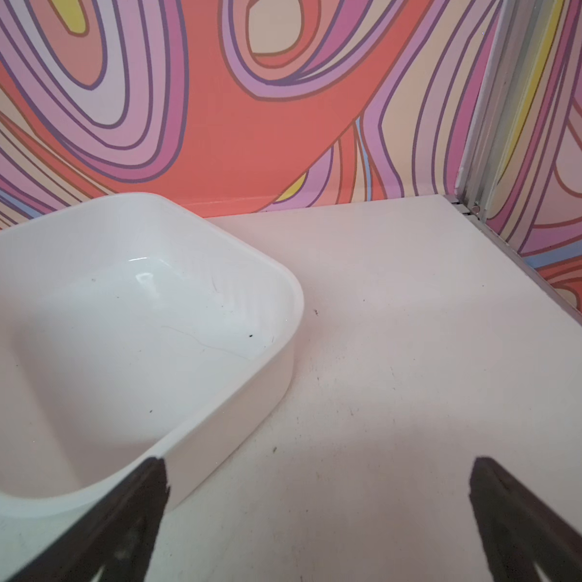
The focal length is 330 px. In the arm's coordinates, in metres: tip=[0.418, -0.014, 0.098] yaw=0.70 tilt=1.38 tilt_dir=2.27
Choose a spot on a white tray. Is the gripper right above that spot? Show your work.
White tray: pixel (110, 324)
Where the gripper would land: (315, 572)
Offset right in the image ~ -0.163 m
Offset up in the image ~ 0.150 m
Image right, in the arm's axes = (cos(yaw), sin(yaw)) = (cos(0.70), sin(0.70)) = (0.765, 0.644)
Image up, in the arm's axes = (-sin(yaw), cos(yaw)) = (-0.644, 0.765)
Move = offset right * image right + offset up * image up = -0.163 * (0.765, 0.644) + 0.150 * (-0.644, 0.765) = (-0.221, 0.010) m
Goal = tip + move = (0.418, -0.014) + (-0.221, 0.010) = (0.197, -0.004) m
Length of the move = sqrt((-0.221)**2 + 0.010**2) = 0.221 m
Lined up (within 0.02 m)? 0.221 >= 0.02, so no
